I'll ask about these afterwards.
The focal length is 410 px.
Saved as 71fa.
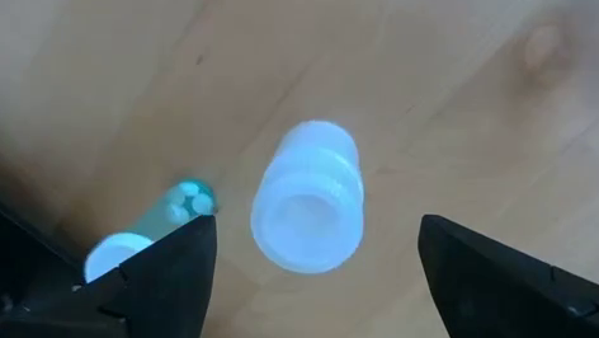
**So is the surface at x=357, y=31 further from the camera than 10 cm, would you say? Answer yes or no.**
Yes.

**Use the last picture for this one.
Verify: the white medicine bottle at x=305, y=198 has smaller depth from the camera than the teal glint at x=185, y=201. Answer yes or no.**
Yes.

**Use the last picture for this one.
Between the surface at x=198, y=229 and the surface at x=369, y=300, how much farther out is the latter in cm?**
About 10.0 cm.

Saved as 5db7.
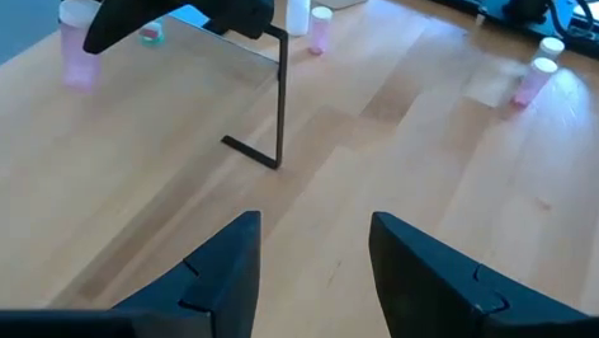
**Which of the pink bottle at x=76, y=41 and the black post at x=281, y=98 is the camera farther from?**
The black post.

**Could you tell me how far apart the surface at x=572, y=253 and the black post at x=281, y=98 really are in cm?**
About 33.8 cm.

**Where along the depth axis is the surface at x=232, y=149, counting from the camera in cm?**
About 48.1 cm.

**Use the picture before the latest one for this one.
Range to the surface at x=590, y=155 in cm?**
About 16.1 cm.

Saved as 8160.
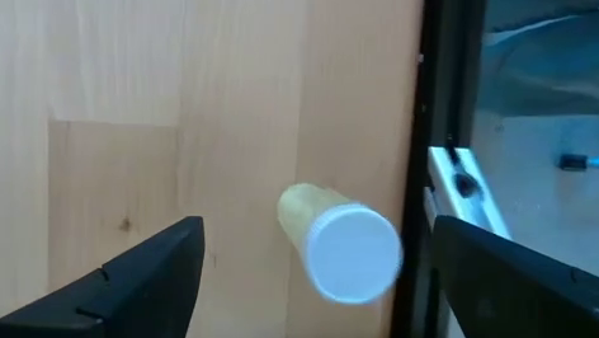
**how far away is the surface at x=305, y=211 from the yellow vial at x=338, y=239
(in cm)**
About 2.1 cm.

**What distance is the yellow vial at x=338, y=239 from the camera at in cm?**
About 11.1 cm.

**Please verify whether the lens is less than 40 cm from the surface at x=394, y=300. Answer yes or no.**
Yes.

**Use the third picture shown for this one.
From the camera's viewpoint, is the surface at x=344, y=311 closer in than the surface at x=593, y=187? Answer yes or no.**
Yes.

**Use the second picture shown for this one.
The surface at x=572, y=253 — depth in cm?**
About 43.3 cm.

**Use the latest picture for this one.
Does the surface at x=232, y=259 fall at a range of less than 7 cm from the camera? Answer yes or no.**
No.

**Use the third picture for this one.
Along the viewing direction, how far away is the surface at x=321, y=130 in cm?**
About 17.3 cm.

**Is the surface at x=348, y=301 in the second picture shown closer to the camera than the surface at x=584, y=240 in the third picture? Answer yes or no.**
Yes.

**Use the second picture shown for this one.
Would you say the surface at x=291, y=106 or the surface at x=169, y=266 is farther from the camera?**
The surface at x=291, y=106.

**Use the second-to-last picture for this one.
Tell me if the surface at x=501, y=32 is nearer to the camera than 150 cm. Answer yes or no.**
Yes.

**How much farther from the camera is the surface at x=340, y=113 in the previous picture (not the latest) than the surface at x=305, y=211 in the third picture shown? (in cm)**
39.8 cm.

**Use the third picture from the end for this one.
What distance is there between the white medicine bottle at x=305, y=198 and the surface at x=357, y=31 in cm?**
About 7.5 cm.

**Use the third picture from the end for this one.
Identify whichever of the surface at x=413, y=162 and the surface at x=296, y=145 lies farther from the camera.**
The surface at x=413, y=162.

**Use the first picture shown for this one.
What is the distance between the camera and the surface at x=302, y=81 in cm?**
About 16.1 cm.

